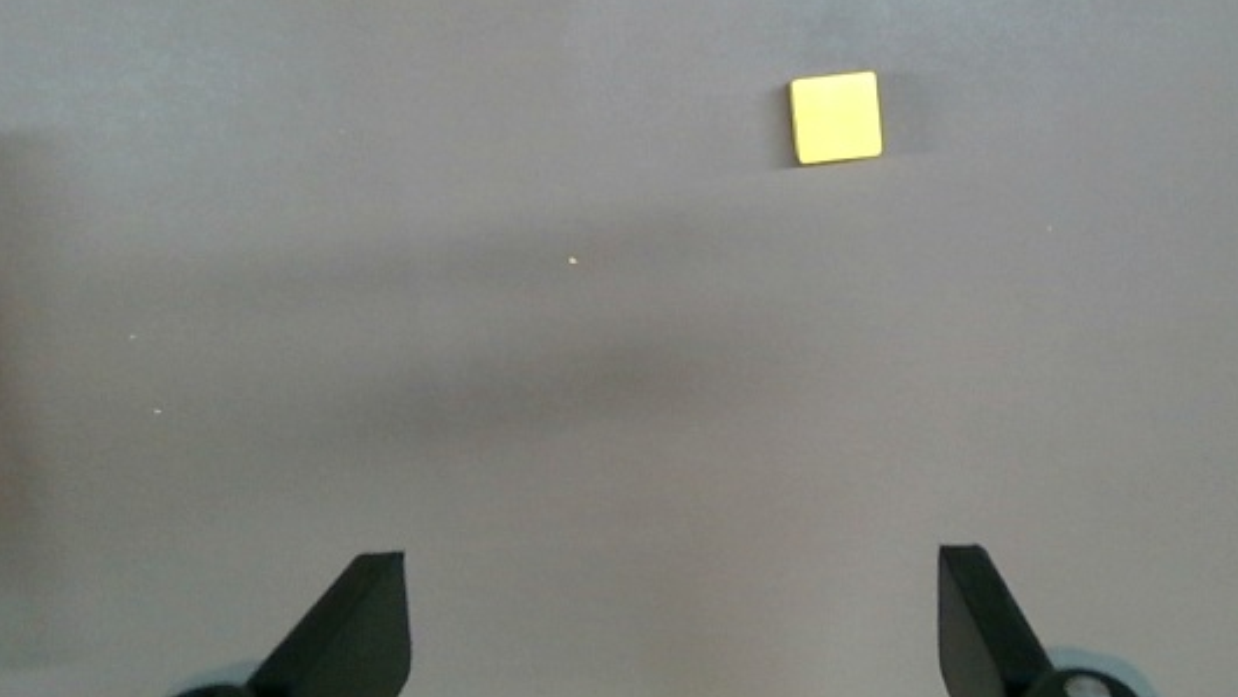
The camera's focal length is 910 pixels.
object width the yellow block at column 833, row 110 (centimeters) = 5.0
